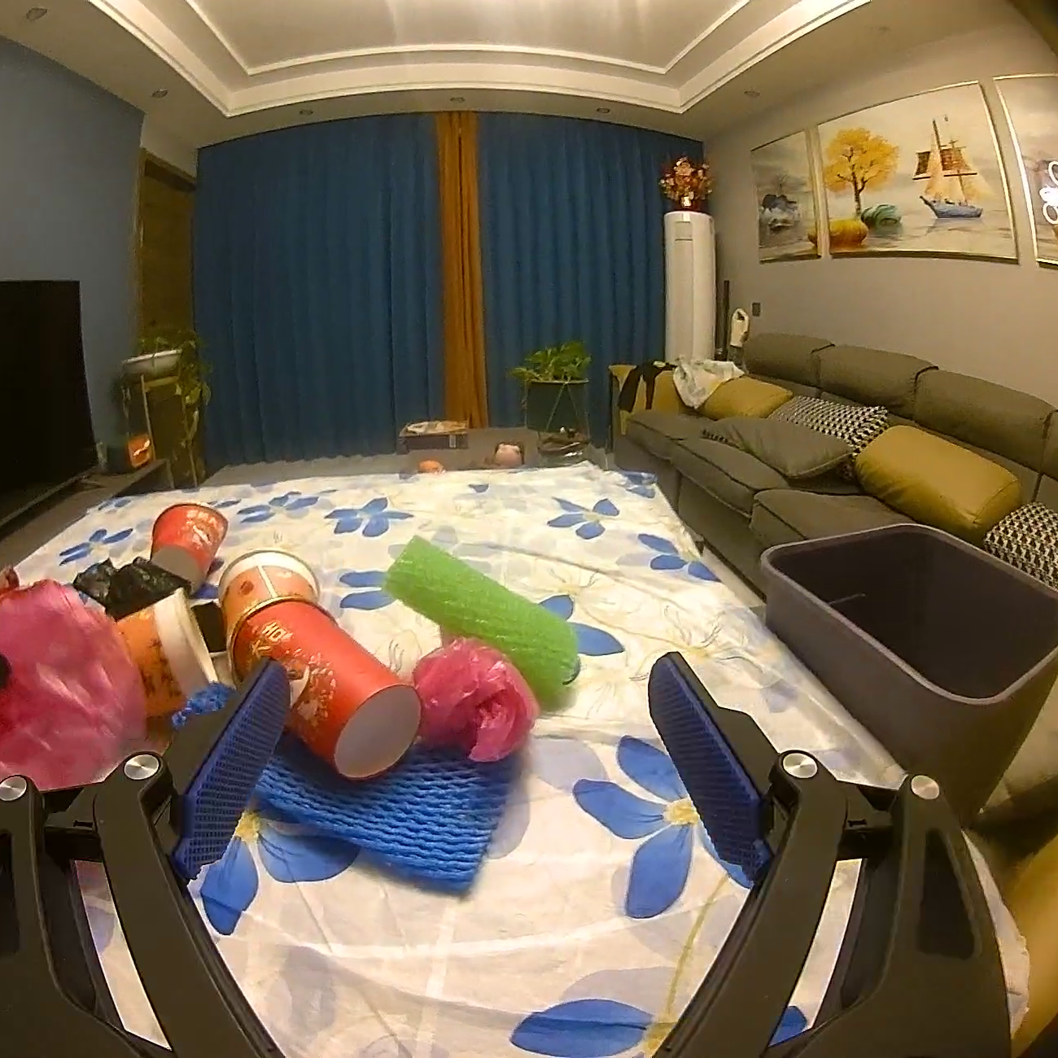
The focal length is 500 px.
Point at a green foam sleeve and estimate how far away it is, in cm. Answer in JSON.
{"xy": [426, 578], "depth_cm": 25.7}
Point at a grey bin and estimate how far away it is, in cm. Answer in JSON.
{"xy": [860, 608], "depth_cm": 34.5}
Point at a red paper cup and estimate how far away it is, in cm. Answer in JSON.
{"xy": [354, 714], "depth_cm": 18.7}
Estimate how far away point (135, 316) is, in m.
2.077
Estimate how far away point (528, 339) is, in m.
3.083
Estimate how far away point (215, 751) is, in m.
0.075
